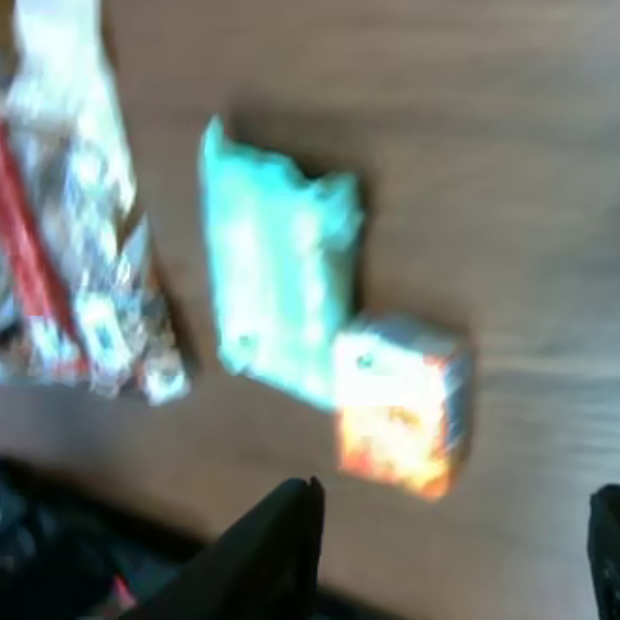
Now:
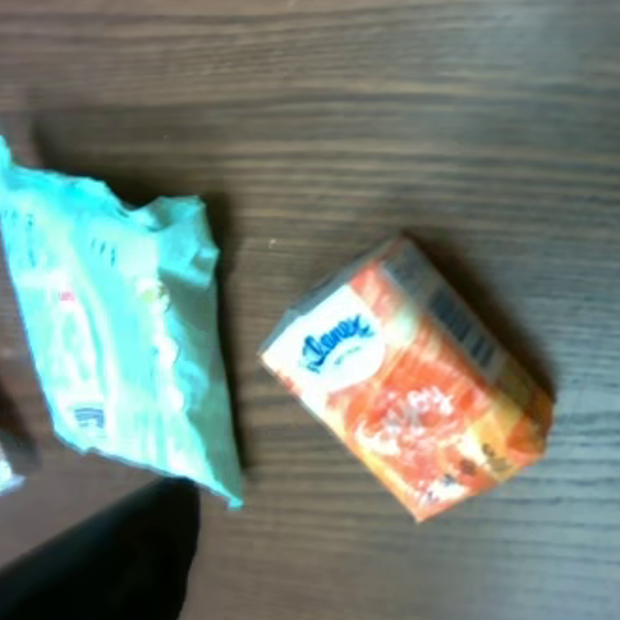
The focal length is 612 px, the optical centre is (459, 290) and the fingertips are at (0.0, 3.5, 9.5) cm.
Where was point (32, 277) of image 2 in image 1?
[225, 228]
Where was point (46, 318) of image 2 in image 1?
[229, 260]
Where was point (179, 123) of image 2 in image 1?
[347, 116]
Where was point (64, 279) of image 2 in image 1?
[248, 234]
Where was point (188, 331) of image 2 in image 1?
[332, 280]
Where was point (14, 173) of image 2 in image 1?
[223, 151]
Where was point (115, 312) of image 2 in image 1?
[280, 265]
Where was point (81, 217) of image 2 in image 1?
[266, 190]
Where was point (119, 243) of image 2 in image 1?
[290, 212]
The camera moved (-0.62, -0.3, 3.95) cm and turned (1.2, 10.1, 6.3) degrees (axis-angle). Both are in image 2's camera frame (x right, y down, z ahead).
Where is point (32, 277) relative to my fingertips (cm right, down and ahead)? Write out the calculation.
Same point in image 1: (225, 228)
Lens distortion: small
Corrected for the turn = (225, 228) rotated by (-1.2, -10.1, -6.3) degrees = (86, 271)
Parallax in x = 86 - 32 = 54 px
Pixels from centre = 86 - 459 = -373 px
Depth = (focal length * move right - pixels from centre * move ahead) / parallax = (612 * (-0.62) - (-373) * 3.95) / 54 = (-379.44 - (-1473.35)) / 54 = 1093.91 / 54 = 20.3 cm
Right of the camera ~ -14.4 cm
Down from the camera ~ -0.4 cm
From the fingertips = (right, down, depth) - fingertips = (-14.4, -0.4, 20.3) - (0.0, 3.5, 9.5) = (-14.4, -3.9, 10.8) cm
Between the fingers? no
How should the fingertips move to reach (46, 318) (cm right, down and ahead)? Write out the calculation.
Same point in image 1: (229, 260)
Lens distortion: too large to triangulate
Estimated depth ~ 20.0 cm
Right of the camera ~ -13.7 cm
Down from the camera ~ 0.9 cm
From the fingertips = (right, down, depth) - fingertips = (-13.7, 0.9, 20.0) - (0.0, 3.5, 9.5) = (-13.7, -2.6, 10.5) cm
Between the fingers? no
